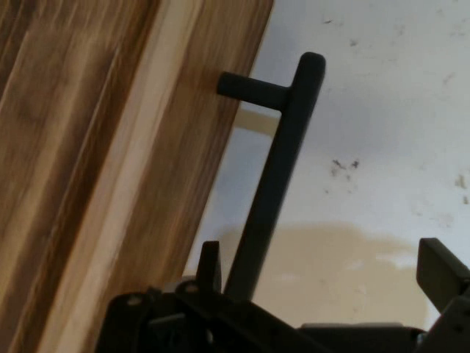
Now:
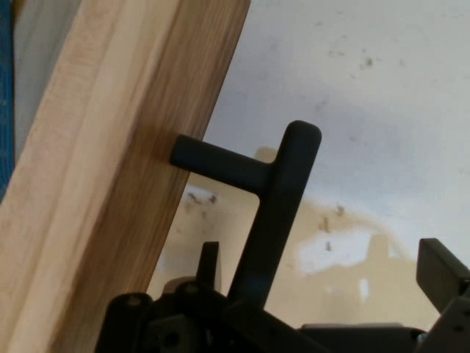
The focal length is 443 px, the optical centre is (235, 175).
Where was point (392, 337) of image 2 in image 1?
on the gripper
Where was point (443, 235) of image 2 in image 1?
out of view
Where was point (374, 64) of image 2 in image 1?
out of view
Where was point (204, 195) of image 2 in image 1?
[347, 160]
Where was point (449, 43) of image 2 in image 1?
out of view
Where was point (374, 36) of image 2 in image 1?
out of view
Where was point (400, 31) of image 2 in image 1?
out of view
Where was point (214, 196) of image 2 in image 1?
[355, 161]
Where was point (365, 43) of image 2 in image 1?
out of view
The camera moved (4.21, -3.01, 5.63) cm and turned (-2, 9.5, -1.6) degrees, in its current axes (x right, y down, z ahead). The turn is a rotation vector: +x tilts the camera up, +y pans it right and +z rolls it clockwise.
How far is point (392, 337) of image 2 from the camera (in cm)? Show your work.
Match in image 1: it moves with the camera, so can't triangulate
Depth ≈ 10.7 cm
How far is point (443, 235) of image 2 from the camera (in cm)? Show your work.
Match in image 1: out of view, so can't triangulate
Depth ≈ 23.8 cm
